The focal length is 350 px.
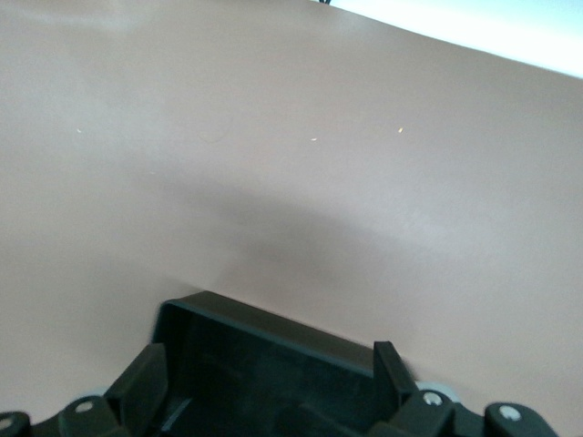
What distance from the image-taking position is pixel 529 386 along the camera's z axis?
0.440 metres

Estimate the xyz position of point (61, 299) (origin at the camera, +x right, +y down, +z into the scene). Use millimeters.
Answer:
(-359, 124, 539)

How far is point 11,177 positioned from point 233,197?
365 mm

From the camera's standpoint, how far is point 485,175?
0.444m

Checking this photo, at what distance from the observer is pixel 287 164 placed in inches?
19.03

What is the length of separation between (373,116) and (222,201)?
23.6 centimetres

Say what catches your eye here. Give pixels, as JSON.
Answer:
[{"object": "box", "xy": [272, 333]}]

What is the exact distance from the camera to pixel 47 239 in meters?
0.541

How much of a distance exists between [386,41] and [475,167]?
201 millimetres

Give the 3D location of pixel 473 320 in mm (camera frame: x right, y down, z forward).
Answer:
(230, 129, 449)

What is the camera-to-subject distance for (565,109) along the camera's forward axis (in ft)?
1.402

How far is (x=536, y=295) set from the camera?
43.7 centimetres

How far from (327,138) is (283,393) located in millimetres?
356

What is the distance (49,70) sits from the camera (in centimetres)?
53.7

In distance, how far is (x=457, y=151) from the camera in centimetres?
44.8

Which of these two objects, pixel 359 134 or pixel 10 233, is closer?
pixel 359 134

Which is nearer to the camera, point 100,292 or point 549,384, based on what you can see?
point 549,384
